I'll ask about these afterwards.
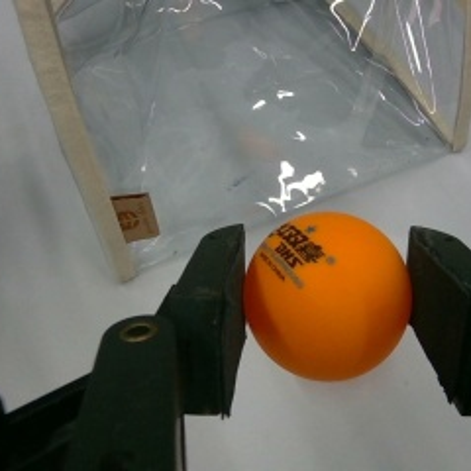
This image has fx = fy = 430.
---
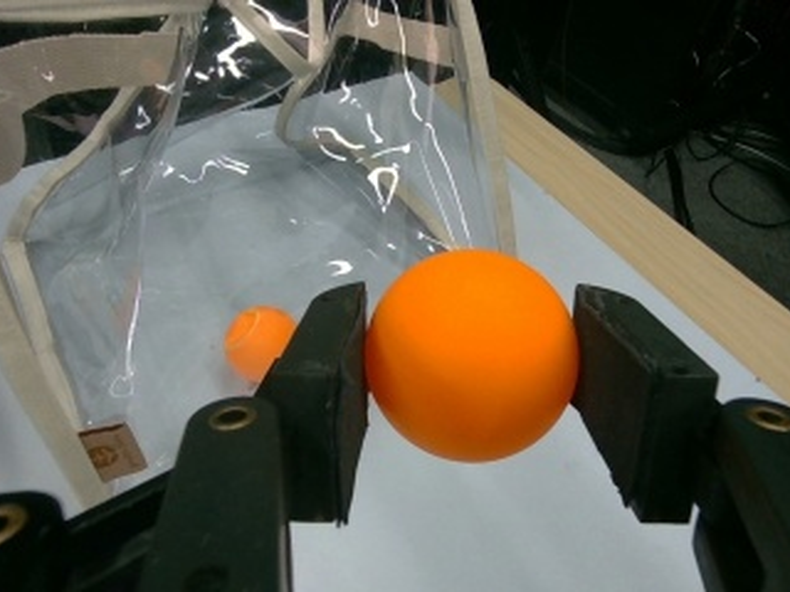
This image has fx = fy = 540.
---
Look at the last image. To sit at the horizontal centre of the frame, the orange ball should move right.
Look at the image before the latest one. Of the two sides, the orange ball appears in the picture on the right.
